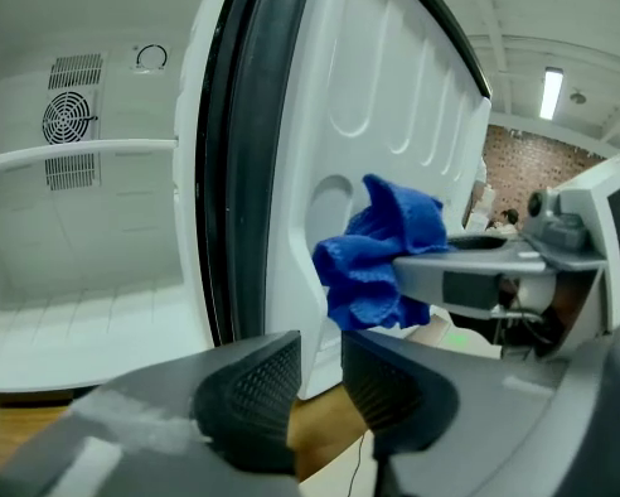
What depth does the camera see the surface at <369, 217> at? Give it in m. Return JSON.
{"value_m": 0.132}
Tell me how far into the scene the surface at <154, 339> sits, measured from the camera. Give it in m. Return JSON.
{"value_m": 0.188}
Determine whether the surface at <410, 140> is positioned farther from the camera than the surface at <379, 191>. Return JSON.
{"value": true}
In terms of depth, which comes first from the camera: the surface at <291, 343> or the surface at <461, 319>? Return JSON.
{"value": "surface at <291, 343>"}
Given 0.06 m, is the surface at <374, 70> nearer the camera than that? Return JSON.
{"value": false}
